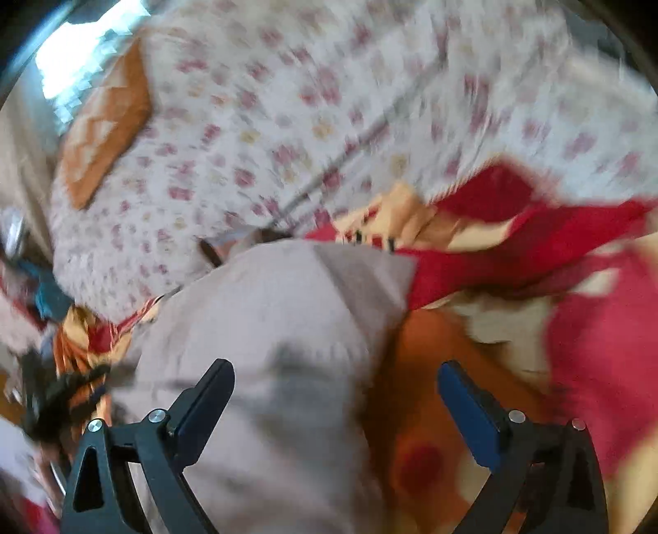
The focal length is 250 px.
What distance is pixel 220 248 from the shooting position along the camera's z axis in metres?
0.33

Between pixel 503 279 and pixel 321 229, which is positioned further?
pixel 321 229

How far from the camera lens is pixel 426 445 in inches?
4.93

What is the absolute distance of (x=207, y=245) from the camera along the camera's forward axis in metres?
0.34

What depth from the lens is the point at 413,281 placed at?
198 millimetres

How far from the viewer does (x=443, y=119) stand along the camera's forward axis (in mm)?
219

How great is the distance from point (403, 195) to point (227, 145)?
0.25 meters

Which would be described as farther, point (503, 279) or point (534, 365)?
point (503, 279)

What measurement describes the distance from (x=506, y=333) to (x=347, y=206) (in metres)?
0.23

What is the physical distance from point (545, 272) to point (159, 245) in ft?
1.71

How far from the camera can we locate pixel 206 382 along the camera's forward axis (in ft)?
0.29

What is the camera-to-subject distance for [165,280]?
40.7 cm

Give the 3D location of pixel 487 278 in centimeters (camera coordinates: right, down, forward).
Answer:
(12.0, -1.0, 16.9)

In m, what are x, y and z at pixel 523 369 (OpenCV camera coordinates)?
(0.121, 0.049, 0.120)

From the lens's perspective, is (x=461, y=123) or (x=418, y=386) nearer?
(x=418, y=386)

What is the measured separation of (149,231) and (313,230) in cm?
31.3

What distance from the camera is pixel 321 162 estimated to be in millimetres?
271

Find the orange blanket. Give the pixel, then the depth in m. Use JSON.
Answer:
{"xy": [415, 370], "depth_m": 0.160}

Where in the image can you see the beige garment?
(267,312)
